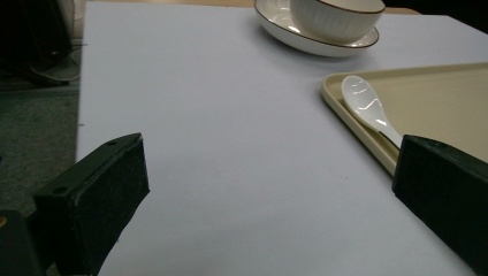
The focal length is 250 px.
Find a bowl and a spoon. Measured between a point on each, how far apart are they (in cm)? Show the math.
Bowl: at (340, 20), depth ≈ 27.4 cm
Spoon: at (359, 94), depth ≈ 24.7 cm
Gap in the image plane ≈ 8.8 cm
Depth gap = 27.4 − 24.7 = 2.7 cm
Straight-line distance = √(gap in the image plane² + depth gap²) = √(8.8² + 2.7²) = 9.2 cm
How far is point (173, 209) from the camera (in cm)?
15.6
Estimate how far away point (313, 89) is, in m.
0.276
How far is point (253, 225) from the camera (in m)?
0.158
